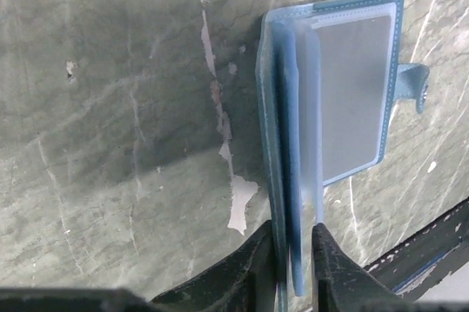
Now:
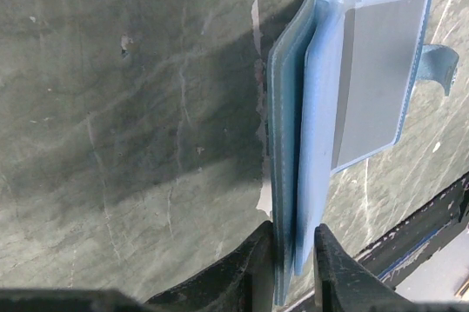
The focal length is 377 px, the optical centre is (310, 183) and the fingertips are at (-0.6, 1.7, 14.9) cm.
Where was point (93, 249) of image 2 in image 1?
[53, 263]
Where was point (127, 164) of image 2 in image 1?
[83, 182]
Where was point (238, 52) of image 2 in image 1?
[191, 74]
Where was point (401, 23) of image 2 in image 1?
[366, 42]
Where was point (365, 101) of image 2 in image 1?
[335, 120]
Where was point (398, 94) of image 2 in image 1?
[374, 113]
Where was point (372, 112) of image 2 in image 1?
[346, 131]
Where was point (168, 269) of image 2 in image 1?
[136, 286]
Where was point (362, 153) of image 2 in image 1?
[340, 172]
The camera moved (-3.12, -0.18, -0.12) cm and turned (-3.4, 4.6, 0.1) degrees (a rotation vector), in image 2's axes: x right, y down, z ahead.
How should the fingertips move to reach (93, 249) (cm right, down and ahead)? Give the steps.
Same point in image 1: (53, 263)
Lens distortion: small
Without the rotation = (53, 263) rotated by (3.4, -4.6, -0.1) degrees = (9, 245)
Shift in x = 9 - 93 = -84 px
Pixels from centre = 9 - 310 = -301 px
Depth = (focal length * move right - pixels from centre * move ahead) / shift = (377 * (-3.12) - (-301) * (-0.12)) / (-84) = (-1176.24 - 36.12) / (-84) = -1212.36 / (-84) = 14.4 cm
Right of the camera = (x - centre x) * depth / focal length = (93 - 310) * 14.4 / 377 = -8.3 cm
Down from the camera = (y - centre y) * depth / focal length = (249 - 183) * 14.4 / 377 = 2.5 cm
Offset = (right, down, depth) - fingertips = (-8.3, 2.5, 14.4) - (-0.6, 1.7, 14.9) = (-7.7, 0.8, -0.5) cm
Between the fingers? no
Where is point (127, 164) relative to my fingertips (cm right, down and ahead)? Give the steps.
Same point in image 1: (83, 182)
Lens distortion: small
Without the rotation = (83, 182) rotated by (3.4, -4.6, -0.1) degrees = (39, 159)
Shift in x = 39 - 127 = -88 px
Pixels from centre = 39 - 310 = -271 px
Depth = (focal length * move right - pixels from centre * move ahead) / shift = (377 * (-3.12) - (-271) * (-0.12)) / (-88) = (-1176.24 - 32.52) / (-88) = -1208.76 / (-88) = 13.7 cm
Right of the camera = (x - centre x) * depth / focal length = (127 - 310) * 13.7 / 377 = -6.7 cm
Down from the camera = (y - centre y) * depth / focal length = (164 - 183) * 13.7 / 377 = -0.7 cm
Offset = (right, down, depth) - fingertips = (-6.7, -0.7, 13.7) - (-0.6, 1.7, 14.9) = (-6.1, -2.4, -1.2) cm
Between the fingers? no
